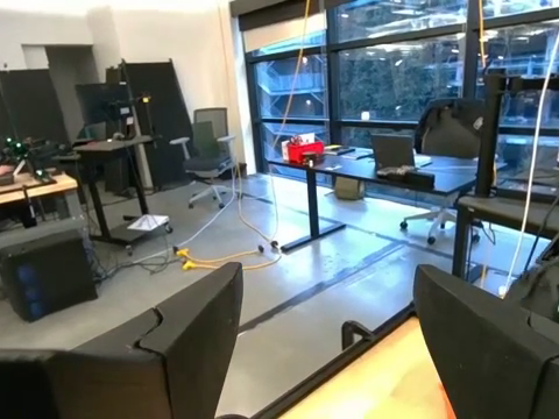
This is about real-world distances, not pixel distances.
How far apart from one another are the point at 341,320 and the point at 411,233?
150.7 centimetres

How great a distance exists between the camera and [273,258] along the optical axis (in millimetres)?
3169

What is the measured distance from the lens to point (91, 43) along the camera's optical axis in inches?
177.52

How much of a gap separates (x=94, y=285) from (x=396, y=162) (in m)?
2.386

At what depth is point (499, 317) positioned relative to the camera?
0.071m

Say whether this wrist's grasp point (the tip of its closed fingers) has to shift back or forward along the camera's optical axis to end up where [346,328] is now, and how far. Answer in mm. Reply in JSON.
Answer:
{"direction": "forward", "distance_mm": 720}

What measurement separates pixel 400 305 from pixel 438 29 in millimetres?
2648

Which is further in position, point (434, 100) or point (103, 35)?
point (103, 35)

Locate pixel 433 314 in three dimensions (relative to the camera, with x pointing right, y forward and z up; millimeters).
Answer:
(38, 92, -26)

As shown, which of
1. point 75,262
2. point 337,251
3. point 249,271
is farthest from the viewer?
point 337,251

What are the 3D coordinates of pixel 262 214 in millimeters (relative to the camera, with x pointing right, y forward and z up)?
(-182, 4159, -58)

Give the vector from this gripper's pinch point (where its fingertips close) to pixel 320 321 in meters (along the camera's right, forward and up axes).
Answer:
(0.241, 2.186, -0.669)

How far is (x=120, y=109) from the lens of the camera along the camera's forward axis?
10.333 feet

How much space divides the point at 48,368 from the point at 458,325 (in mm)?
76

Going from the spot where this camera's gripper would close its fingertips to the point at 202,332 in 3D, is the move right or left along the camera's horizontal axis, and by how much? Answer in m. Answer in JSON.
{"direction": "left", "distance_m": 0.029}

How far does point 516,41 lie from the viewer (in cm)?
305.1

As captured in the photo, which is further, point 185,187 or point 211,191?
point 185,187

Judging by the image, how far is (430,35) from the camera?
3545mm

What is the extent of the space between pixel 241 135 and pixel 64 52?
91.94 inches

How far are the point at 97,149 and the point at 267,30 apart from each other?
306.9 centimetres

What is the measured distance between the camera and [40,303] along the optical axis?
8.313 ft

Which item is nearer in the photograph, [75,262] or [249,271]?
[75,262]

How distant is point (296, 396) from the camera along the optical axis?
675 mm

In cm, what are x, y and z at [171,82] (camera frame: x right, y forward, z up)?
(-133.5, 473.0, 158.5)

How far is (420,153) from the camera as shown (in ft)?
11.165

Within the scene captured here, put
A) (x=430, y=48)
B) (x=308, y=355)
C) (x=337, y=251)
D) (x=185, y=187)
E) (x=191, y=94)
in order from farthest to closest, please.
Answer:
(x=185, y=187) → (x=191, y=94) → (x=430, y=48) → (x=337, y=251) → (x=308, y=355)

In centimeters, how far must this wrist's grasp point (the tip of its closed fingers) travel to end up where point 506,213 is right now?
117.7
